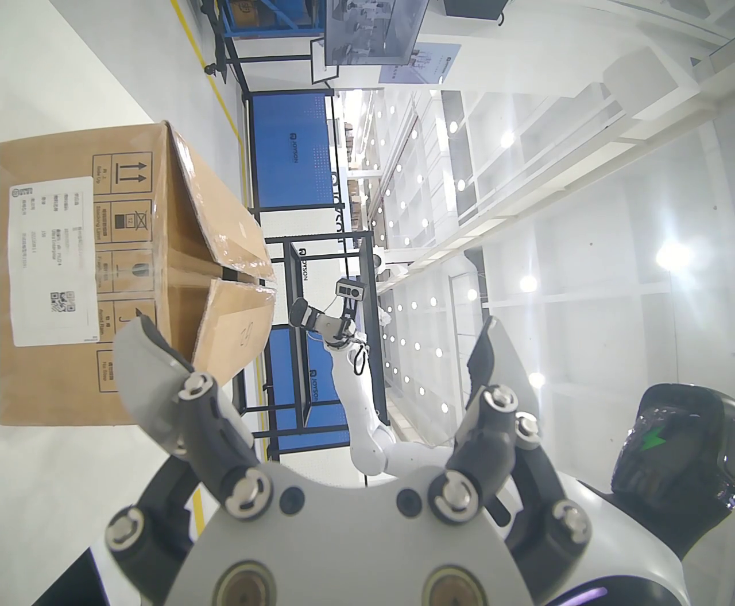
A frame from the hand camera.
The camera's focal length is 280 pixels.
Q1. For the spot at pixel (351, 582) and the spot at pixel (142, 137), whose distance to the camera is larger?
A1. The spot at pixel (142, 137) is the more distant one.

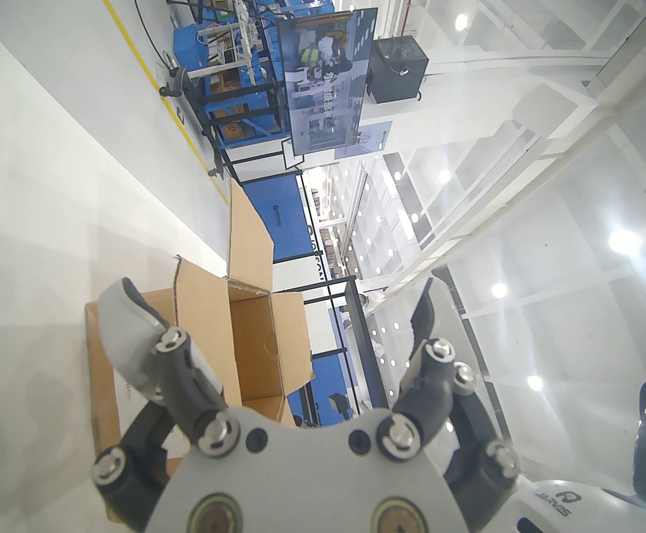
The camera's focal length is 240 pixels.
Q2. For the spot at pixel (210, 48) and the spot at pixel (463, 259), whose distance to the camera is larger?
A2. The spot at pixel (463, 259) is the more distant one.

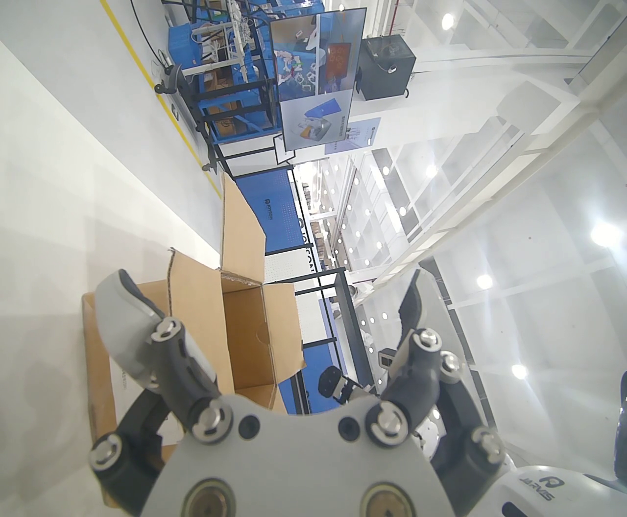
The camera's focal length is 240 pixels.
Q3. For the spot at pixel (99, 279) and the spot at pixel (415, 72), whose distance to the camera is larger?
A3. The spot at pixel (415, 72) is the more distant one.

